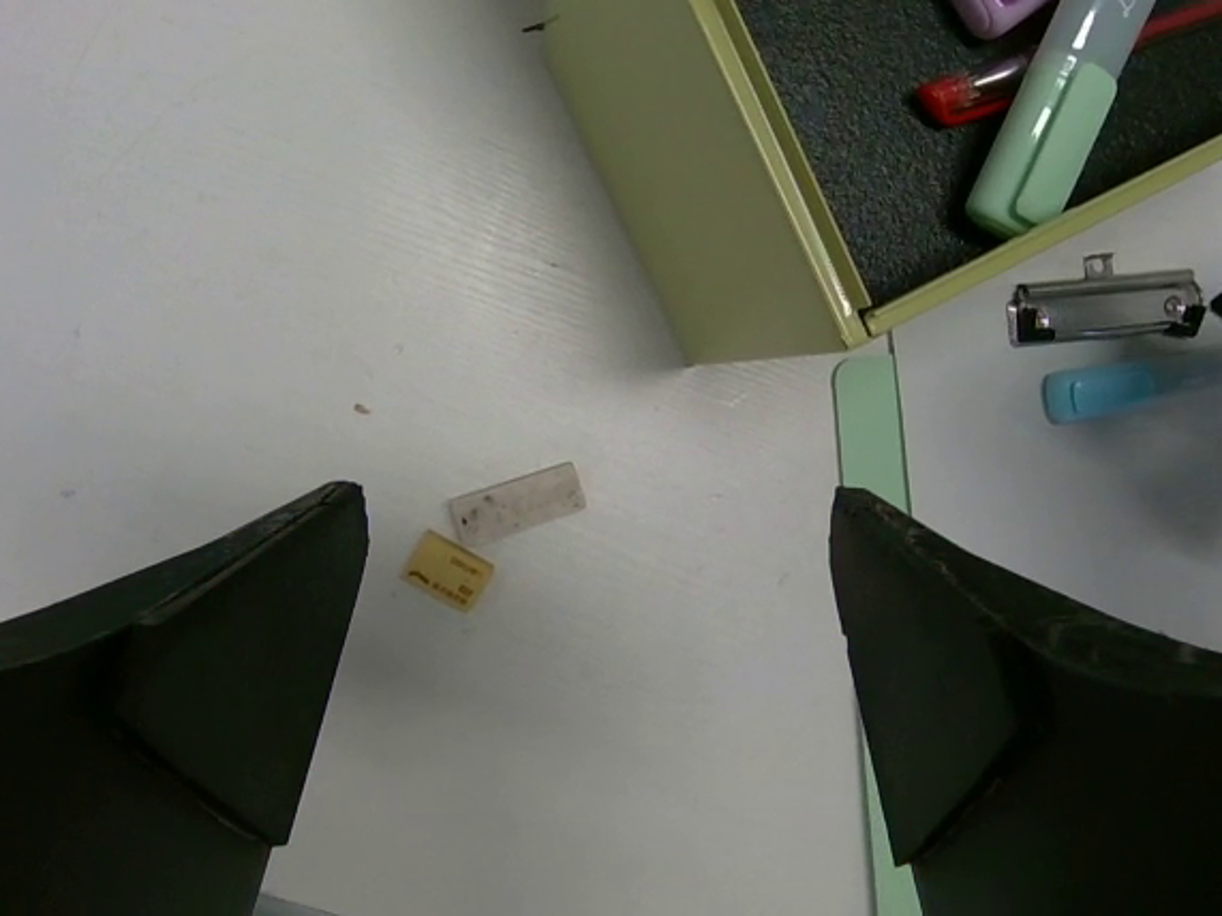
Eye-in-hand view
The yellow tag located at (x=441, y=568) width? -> Best guess: 23 mm.
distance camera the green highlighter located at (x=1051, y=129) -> The green highlighter located at (x=1051, y=129) sits about 210 mm away.
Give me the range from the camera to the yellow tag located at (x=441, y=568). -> I'd estimate 348 mm.
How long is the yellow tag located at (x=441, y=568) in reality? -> I'd put the yellow tag located at (x=441, y=568) at 33 mm.
